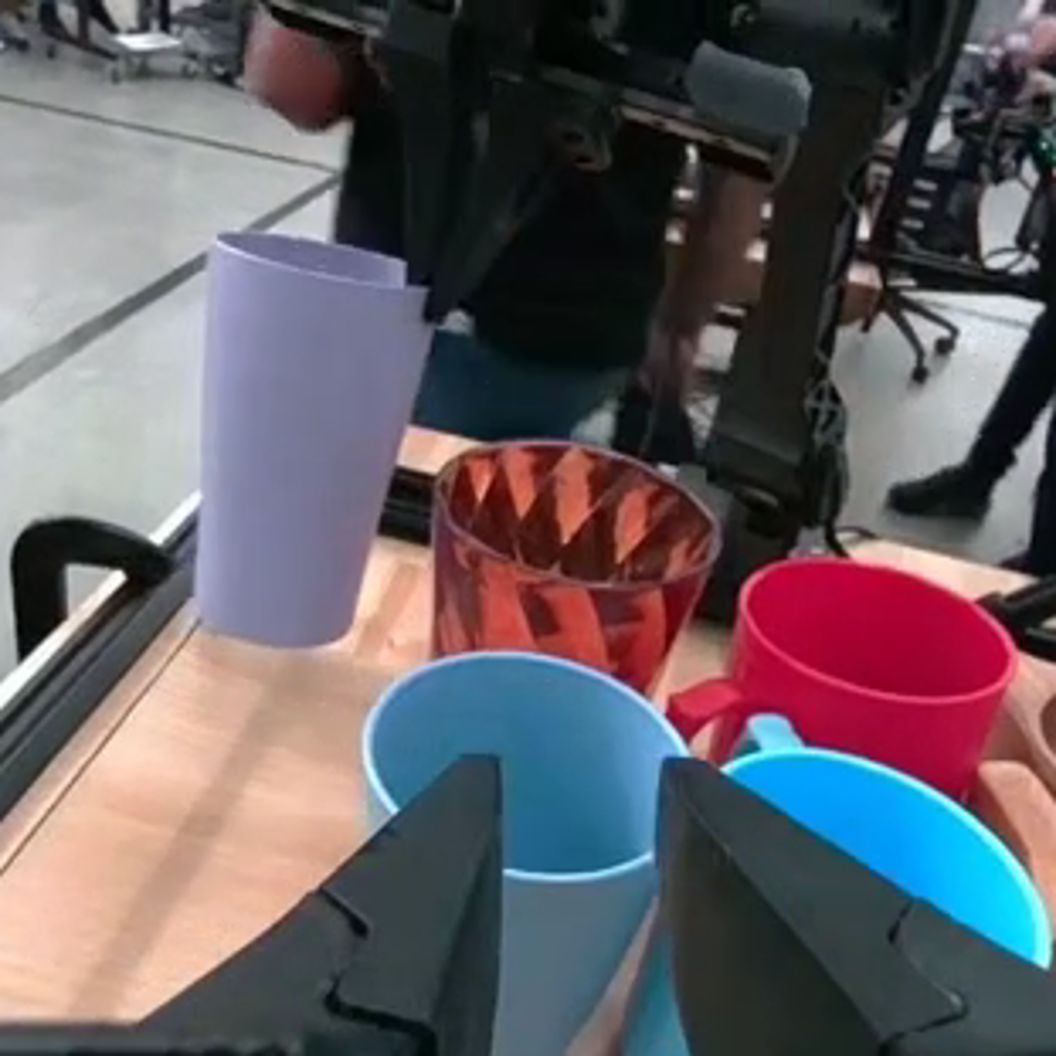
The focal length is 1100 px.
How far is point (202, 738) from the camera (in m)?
0.392
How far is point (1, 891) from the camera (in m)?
0.324
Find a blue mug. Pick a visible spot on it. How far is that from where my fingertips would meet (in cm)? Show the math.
Where the fingertips would meet: pixel (597, 814), depth ≈ 11.0 cm
Blue mug: pixel (531, 711), depth ≈ 29.5 cm
Ahead = object depth - fingertip depth = 29.5 - 11.0 = 18.5 cm
Right of the fingertips ≈ -0.1 cm
Down from the fingertips ≈ 0.5 cm
Straight-line distance = √(ahead² + right² + down²) = √(18.5² + (-0.1)² + 0.5²) = 18.5 cm
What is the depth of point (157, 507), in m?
2.469
